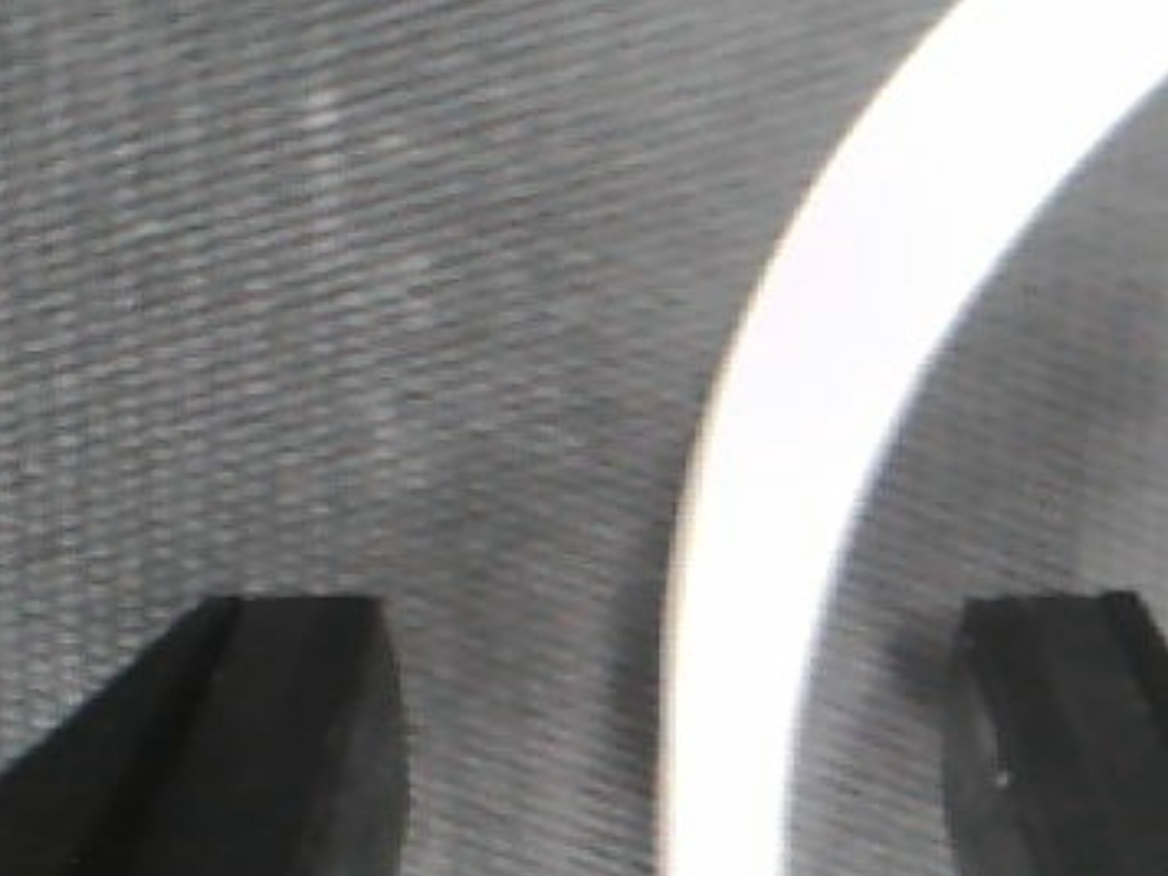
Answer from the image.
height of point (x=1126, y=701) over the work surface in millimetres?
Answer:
24 mm.
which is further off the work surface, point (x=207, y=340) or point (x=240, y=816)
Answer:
Point (x=240, y=816).
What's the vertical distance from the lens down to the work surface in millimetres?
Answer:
112 mm.
